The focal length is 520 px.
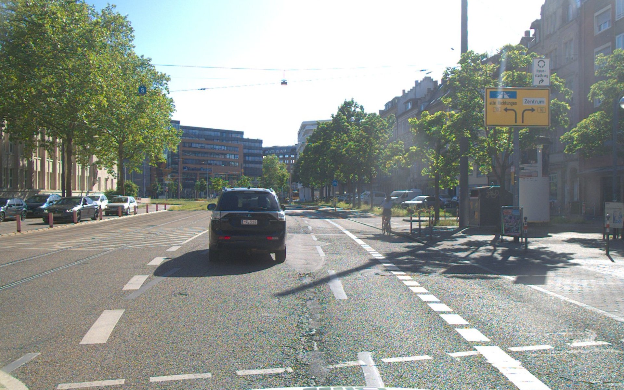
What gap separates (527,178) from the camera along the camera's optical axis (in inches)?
978

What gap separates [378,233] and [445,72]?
7103 mm

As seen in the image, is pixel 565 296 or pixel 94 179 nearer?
pixel 565 296

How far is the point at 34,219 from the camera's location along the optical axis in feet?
120

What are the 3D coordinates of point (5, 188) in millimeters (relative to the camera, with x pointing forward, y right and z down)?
(52155, -31029, -314)

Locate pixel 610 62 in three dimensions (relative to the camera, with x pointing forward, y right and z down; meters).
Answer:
(22.48, 12.57, -5.28)

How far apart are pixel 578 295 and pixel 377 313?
12.0ft

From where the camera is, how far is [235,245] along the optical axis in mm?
10946

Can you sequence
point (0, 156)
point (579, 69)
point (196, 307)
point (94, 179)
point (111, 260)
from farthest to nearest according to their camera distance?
point (94, 179) > point (0, 156) > point (579, 69) > point (111, 260) > point (196, 307)

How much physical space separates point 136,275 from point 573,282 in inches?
320

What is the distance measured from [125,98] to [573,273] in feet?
123

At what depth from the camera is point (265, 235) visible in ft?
36.3

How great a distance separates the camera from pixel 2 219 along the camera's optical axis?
31839 mm

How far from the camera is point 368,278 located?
992 cm

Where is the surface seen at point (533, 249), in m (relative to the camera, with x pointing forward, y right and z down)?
(15.58, 6.42, 1.62)

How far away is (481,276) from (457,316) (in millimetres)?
3843

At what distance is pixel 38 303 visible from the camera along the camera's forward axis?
24.6 feet

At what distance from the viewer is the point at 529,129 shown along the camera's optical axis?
19.6 metres

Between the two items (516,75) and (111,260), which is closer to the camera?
(111,260)

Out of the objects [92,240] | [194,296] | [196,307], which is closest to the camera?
[196,307]

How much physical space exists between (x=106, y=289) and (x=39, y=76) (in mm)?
28806

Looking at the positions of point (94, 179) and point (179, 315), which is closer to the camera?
point (179, 315)

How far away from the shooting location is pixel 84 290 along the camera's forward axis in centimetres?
859
